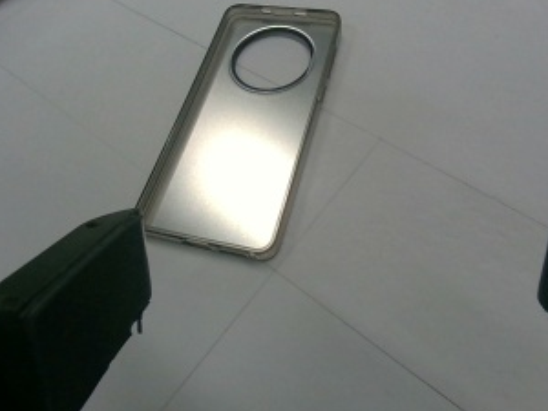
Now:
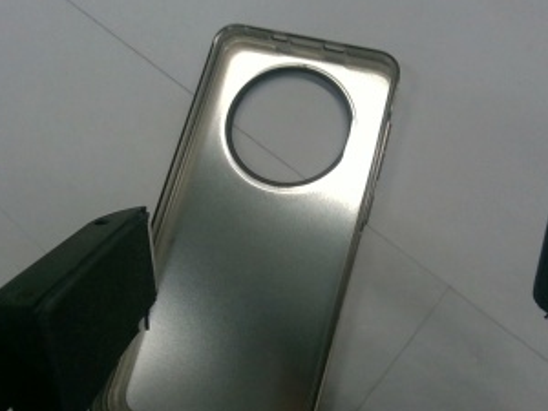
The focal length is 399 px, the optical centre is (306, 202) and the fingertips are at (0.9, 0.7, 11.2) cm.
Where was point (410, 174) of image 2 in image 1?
[350, 80]
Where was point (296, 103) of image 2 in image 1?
[277, 49]
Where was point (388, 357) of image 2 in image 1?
[339, 183]
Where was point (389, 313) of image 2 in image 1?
[340, 157]
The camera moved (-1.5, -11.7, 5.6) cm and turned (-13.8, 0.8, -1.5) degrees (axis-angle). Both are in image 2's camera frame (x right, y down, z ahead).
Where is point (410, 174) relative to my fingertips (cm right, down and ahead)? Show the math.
Match in image 1: (350, 80)
Lens distortion: small
Corrected for the turn = (350, 80) rotated by (13.8, -0.8, 1.5) degrees = (354, -34)
Shift in y = -34 − 174 = -208 px
Pixels from centre = -34 − 202 = -236 px
Depth = (focal length × move down − pixels from centre × move ahead) ÷ shift = (399 × (-11.7) − (-236) × 5.6) ÷ (-208) = (-4668.3 − (-1321.6)) ÷ (-208) = -3346.7 ÷ (-208) = 16.1 cm
Right of the camera = (x − centre x) × depth ÷ focal length = (410 − 306) × 16.1 ÷ 399 = 4.2 cm
Down from the camera = (y − centre y) × depth ÷ focal length = (174 − 202) × 16.1 ÷ 399 = -1.1 cm
From the fingertips = (right, down, depth) − fingertips = (4.2, -1.1, 16.1) − (0.9, 0.7, 11.2) = (3.3, -1.8, 4.9) cm
Between the fingers? no
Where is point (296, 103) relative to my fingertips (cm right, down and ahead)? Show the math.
Match in image 1: (277, 49)
Lens distortion: small
Corrected for the turn = (277, 49) rotated by (13.8, -0.8, 1.5) degrees = (273, -76)
Shift in y = -76 − 103 = -179 px
Pixels from centre = -76 − 202 = -278 px
Depth = (focal length × move down − pixels from centre × move ahead) ÷ shift = (399 × (-11.7) − (-278) × 5.6) ÷ (-179) = (-4668.3 − (-1556.8)) ÷ (-179) = -3111.5 ÷ (-179) = 17.4 cm
Right of the camera = (x − centre x) × depth ÷ focal length = (296 − 306) × 17.4 ÷ 399 = -0.4 cm
Down from the camera = (y − centre y) × depth ÷ focal length = (103 − 202) × 17.4 ÷ 399 = -4.3 cm
From the fingertips = (right, down, depth) − fingertips = (-0.4, -4.3, 17.4) − (0.9, 0.7, 11.2) = (-1.3, -5.0, 6.2) cm
Between the fingers? no
